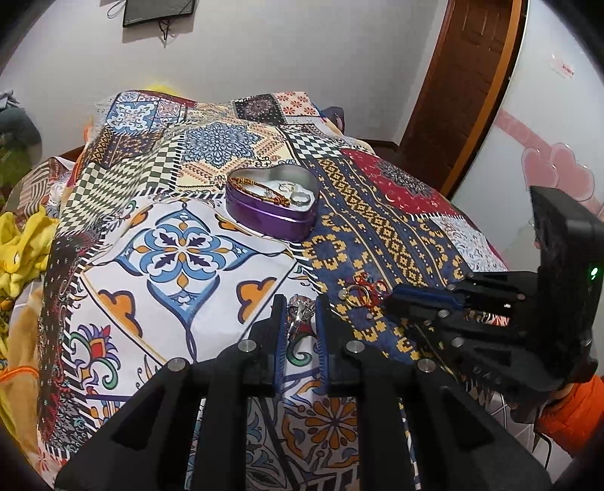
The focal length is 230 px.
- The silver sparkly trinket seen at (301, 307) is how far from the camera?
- 14.9 cm
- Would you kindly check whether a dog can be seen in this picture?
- No, there is no dog to be seen in this picture.
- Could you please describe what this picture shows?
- A black gripper holds a small shiny silver item above a colourful patterned cloth, where an open purple tin of jewellery sits, with a second black gripper device on the right and a brown door behind.
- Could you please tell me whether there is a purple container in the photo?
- Yes, there is a purple container in the photo.
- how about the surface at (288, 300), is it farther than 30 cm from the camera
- nope
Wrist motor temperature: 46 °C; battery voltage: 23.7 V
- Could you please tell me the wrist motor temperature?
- The wrist motor temperature is 46 °C.
